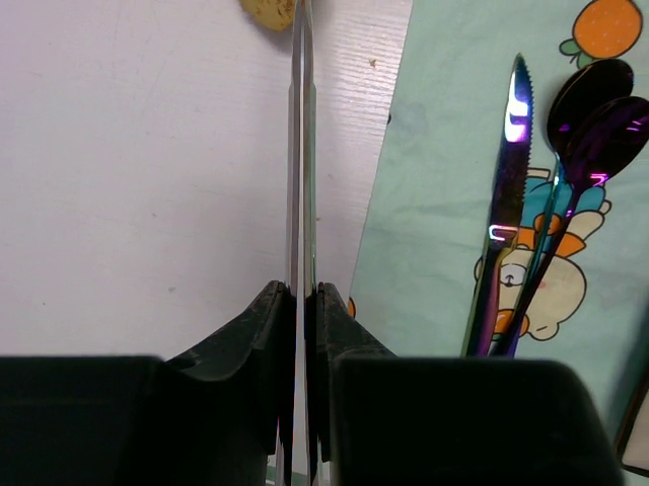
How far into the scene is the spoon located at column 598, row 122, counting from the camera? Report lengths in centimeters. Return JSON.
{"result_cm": 21.9}
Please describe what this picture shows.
A dark gripper with long, thin fingers extends over a whitish surface towards a yellowish object at the top edge, while a serrated knife and two spoons with an iridescent finish lie on a patterned pale green cloth to the right.
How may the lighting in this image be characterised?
The scene is fairly evenly lit, with bright reflections visible on the shiny metal.
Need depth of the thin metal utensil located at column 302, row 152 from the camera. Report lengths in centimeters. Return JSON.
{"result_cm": 26.2}
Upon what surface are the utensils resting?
A pale green cloth with cartoon prints.
